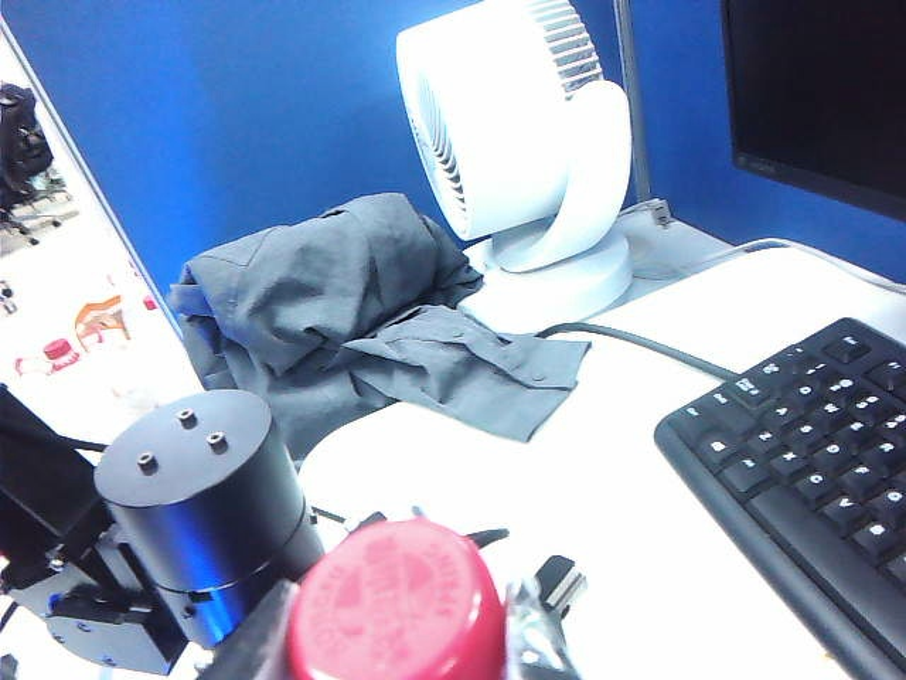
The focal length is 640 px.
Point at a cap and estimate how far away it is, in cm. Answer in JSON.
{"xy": [398, 602], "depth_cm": 8.8}
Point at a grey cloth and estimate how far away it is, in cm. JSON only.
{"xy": [356, 313], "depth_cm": 52.6}
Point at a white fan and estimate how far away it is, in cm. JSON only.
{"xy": [524, 157], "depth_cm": 51.9}
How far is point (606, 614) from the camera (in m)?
0.324
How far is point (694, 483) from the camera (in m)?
0.365
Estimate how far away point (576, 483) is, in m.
0.399
